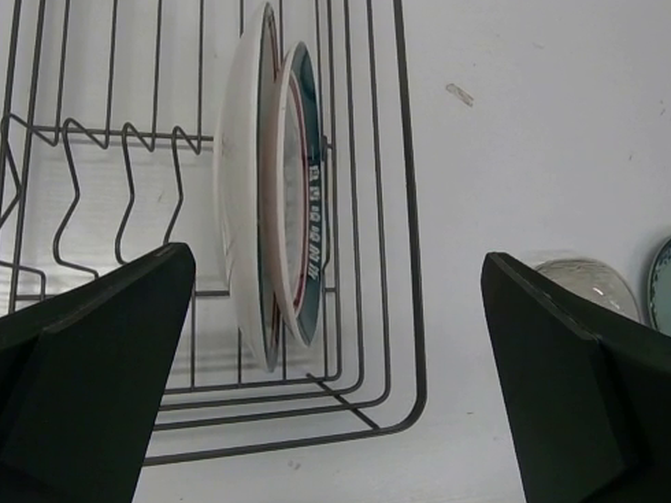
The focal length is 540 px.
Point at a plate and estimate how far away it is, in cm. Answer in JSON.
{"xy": [251, 77], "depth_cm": 21.7}
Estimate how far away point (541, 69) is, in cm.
53.7
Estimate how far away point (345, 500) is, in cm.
38.6
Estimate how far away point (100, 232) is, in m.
0.365
